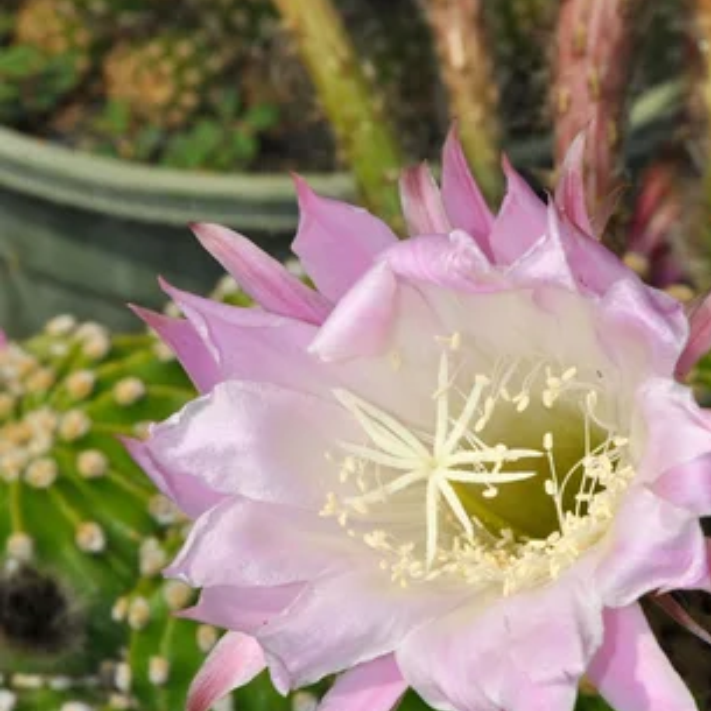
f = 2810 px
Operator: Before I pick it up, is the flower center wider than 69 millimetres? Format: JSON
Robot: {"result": false}
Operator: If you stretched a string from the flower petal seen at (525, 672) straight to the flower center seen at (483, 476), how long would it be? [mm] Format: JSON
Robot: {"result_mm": 40}
